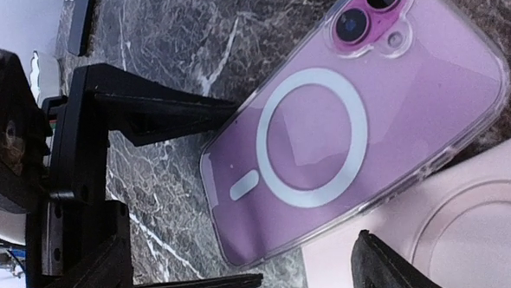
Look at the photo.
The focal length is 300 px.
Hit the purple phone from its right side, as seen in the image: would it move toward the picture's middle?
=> Yes.
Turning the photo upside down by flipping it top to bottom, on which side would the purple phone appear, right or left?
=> Right.
